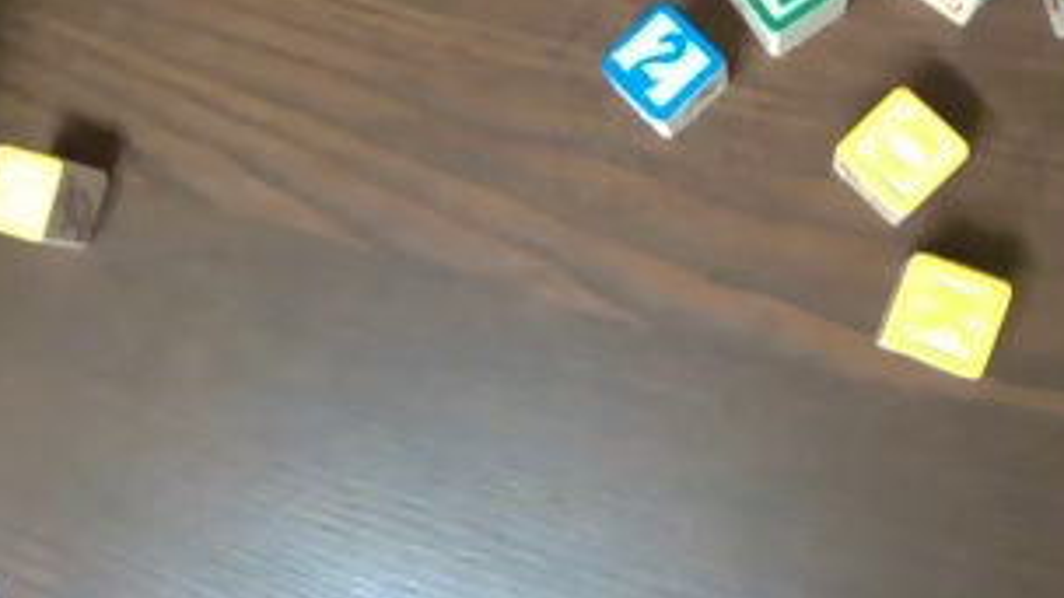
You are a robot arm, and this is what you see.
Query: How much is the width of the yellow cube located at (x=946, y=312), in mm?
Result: 30 mm.
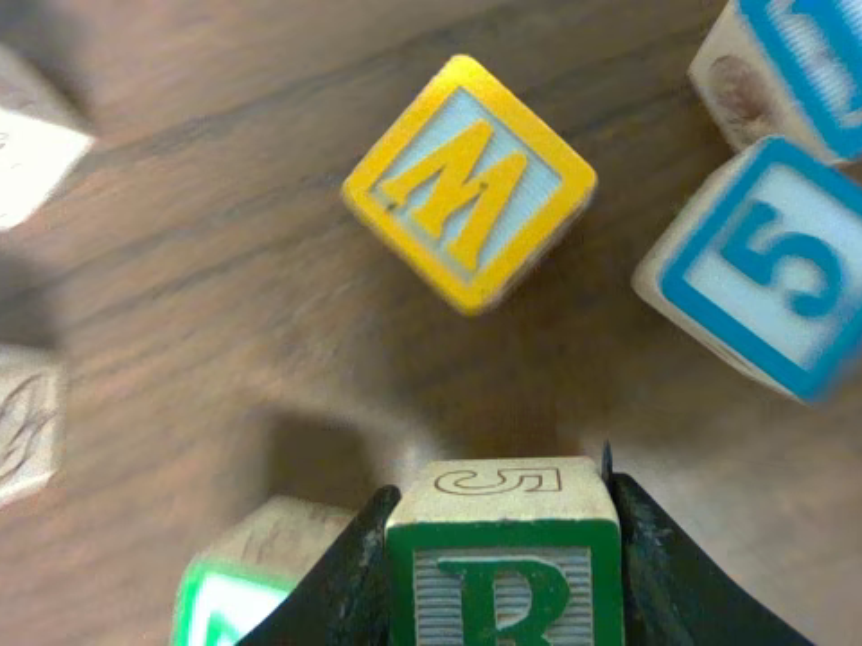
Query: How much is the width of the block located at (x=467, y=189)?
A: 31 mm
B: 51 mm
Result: A
